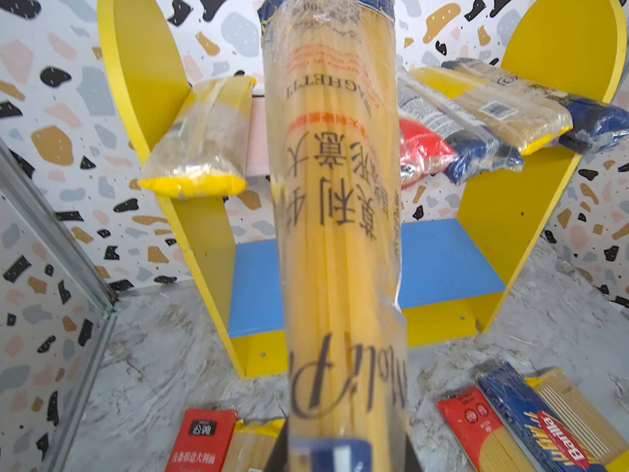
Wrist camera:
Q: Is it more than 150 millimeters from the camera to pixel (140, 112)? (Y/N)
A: Y
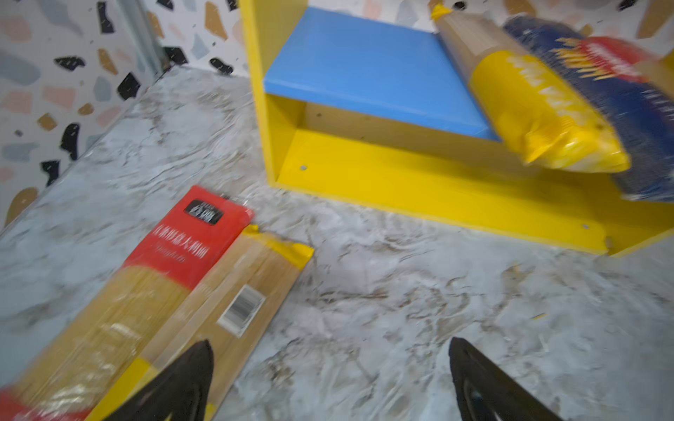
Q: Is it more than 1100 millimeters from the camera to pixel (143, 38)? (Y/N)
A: N
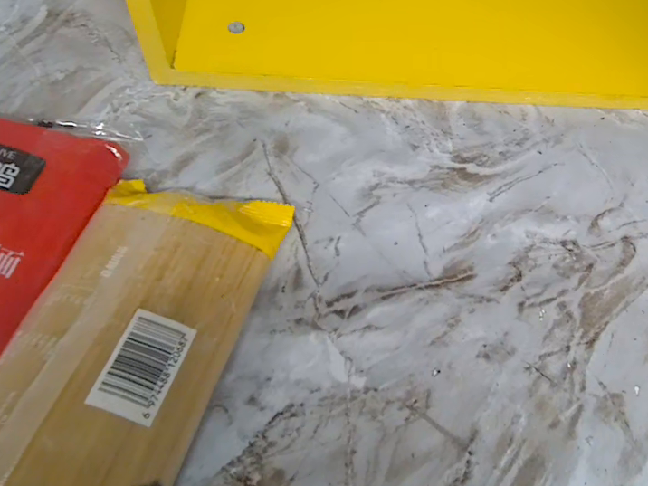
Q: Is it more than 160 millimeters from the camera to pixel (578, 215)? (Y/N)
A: Y
